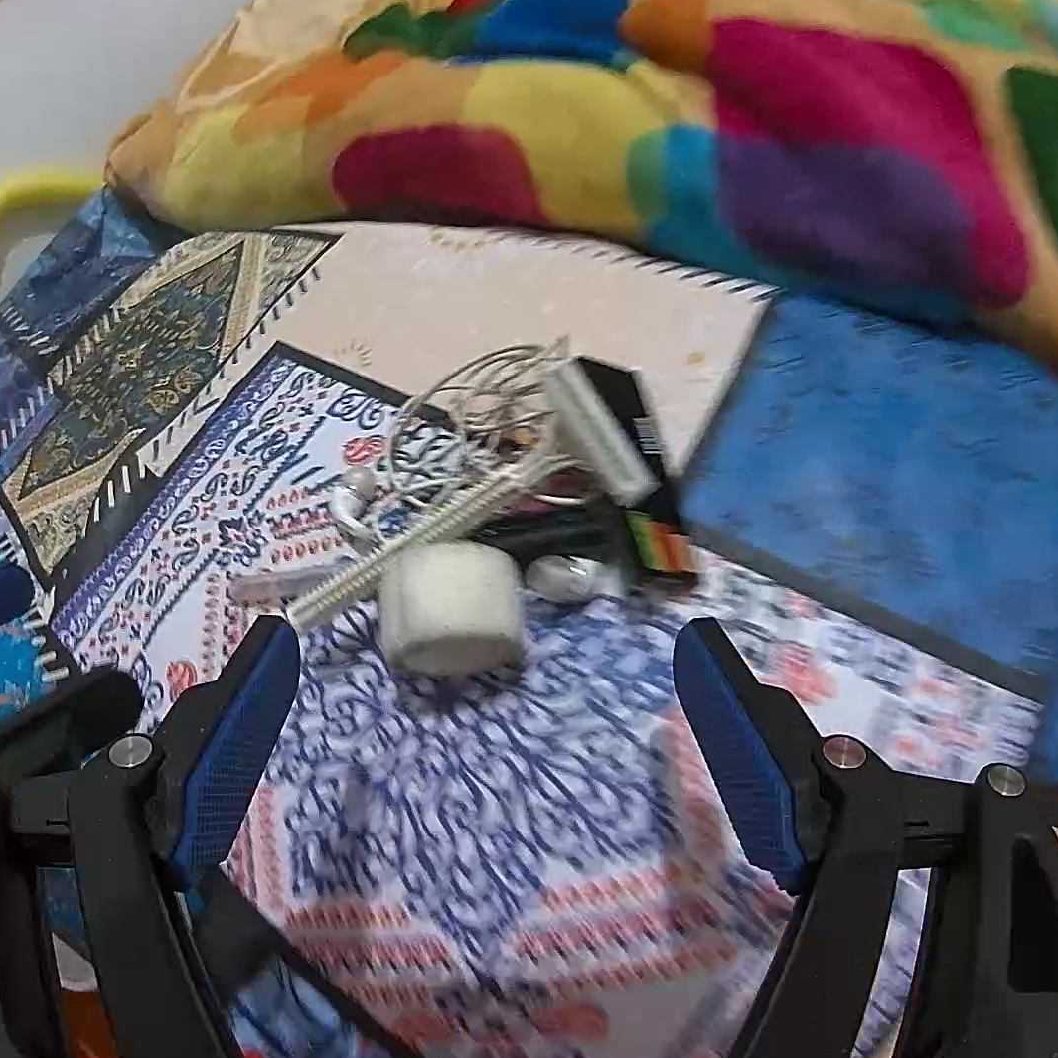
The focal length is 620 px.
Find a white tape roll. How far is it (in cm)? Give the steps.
Pixel: (450, 608)
Endpoints: (378, 612), (523, 608)
Size in pixels = sqrt((523 - 378)**2 + (612 - 608)**2) = 145 px
Physical size ~ 3.6 cm
Distance = focal length * physical size / size in pixels = 620 * 3.6 / 145 = 15.4 cm
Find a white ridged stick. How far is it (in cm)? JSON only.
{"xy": [390, 551], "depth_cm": 16.4}
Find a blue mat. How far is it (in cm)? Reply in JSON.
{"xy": [896, 501], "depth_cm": 15.5}
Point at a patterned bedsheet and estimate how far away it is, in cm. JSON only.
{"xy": [499, 810], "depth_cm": 14.3}
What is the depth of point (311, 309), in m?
0.28
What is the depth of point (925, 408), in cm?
16.6
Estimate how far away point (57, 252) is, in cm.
51.3
